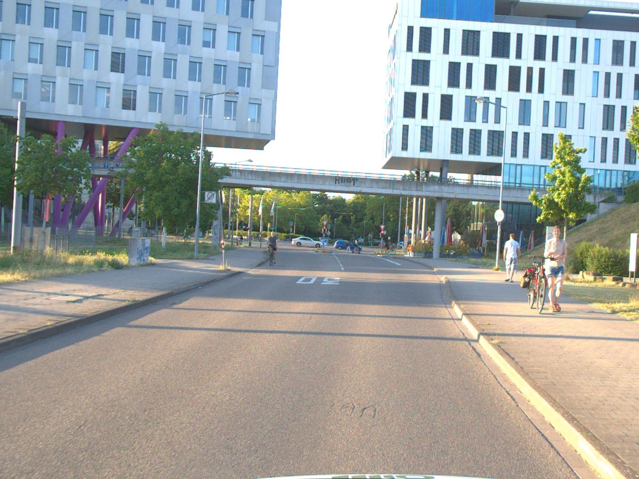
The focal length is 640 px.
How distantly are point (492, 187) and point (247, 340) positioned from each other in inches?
2064

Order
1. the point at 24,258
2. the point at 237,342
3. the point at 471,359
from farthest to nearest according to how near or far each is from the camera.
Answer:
the point at 24,258
the point at 237,342
the point at 471,359

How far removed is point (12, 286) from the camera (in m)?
15.6

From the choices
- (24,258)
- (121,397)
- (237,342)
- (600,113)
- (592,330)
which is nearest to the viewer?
(121,397)

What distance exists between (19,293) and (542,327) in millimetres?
10921

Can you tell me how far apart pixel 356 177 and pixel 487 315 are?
5020cm

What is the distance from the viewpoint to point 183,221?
134 ft

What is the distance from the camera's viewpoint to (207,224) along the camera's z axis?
50.1 m

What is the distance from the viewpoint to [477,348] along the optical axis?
9620mm

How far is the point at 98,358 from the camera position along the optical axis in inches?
331

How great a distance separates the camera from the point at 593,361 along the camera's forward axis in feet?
26.4

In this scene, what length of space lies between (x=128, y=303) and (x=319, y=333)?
5204 millimetres

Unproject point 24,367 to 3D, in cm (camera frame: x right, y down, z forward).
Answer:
(-345, 143, 774)

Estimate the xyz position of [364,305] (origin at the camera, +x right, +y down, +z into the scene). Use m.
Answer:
(1.10, 1.53, 15.59)

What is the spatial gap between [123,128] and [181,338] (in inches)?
2560

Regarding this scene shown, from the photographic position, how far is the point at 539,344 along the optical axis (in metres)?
9.31

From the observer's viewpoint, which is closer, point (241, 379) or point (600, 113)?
point (241, 379)

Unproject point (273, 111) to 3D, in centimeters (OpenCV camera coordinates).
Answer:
(-521, -1405, 7426)

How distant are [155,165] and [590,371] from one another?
38.2m

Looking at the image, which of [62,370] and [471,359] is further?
[471,359]

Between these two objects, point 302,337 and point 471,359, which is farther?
point 302,337

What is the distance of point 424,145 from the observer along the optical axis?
7078 centimetres

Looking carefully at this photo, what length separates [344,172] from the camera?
59394mm
